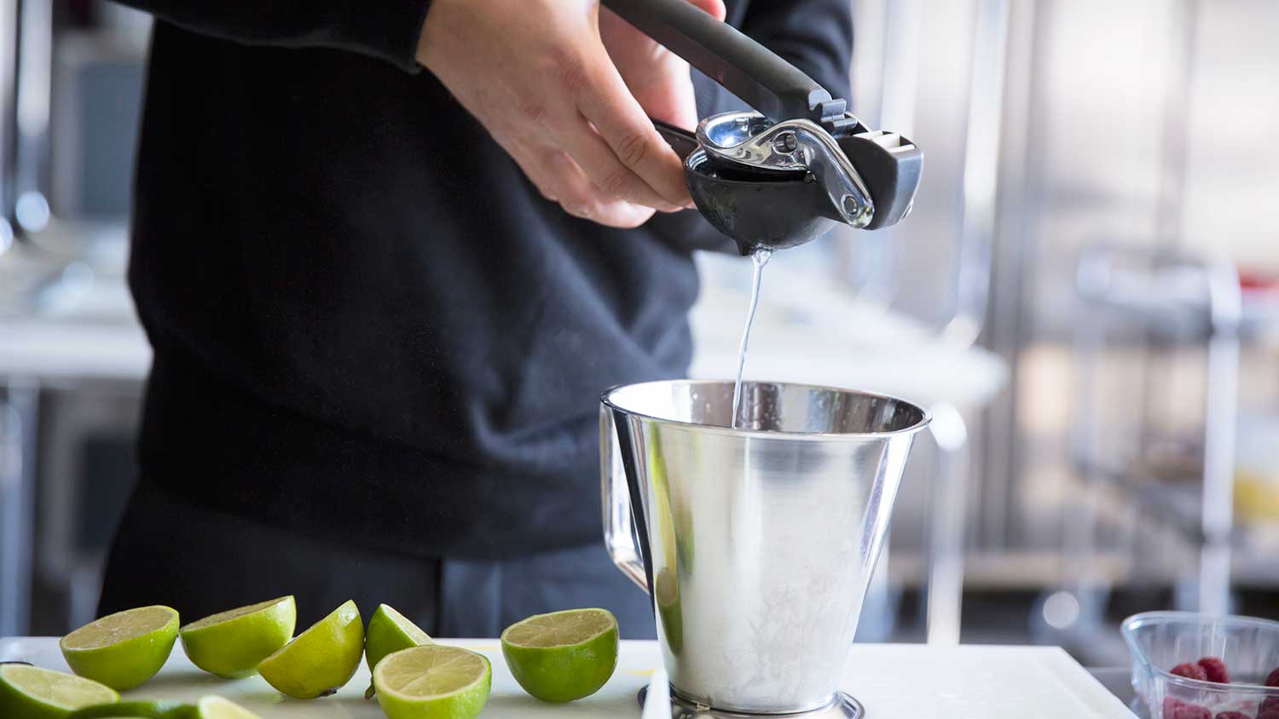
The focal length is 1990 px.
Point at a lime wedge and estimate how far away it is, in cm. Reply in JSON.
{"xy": [563, 652], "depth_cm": 86.8}
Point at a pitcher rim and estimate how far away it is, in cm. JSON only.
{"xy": [772, 433], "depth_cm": 83.3}
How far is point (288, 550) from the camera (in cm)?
110.3
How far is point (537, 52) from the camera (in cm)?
92.1
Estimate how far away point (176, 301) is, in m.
1.102
